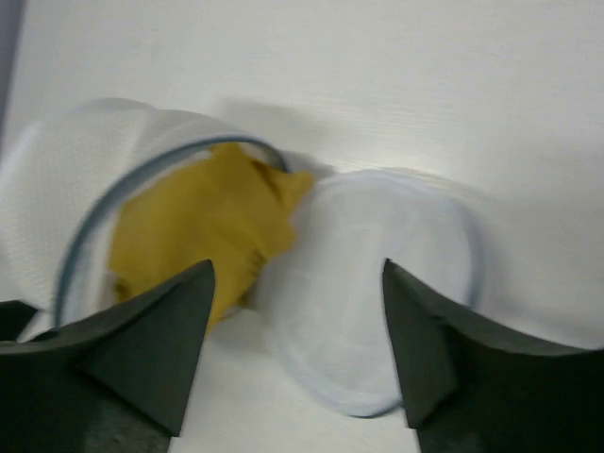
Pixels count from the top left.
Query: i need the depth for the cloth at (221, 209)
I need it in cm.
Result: 24.3
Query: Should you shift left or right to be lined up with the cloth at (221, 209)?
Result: left
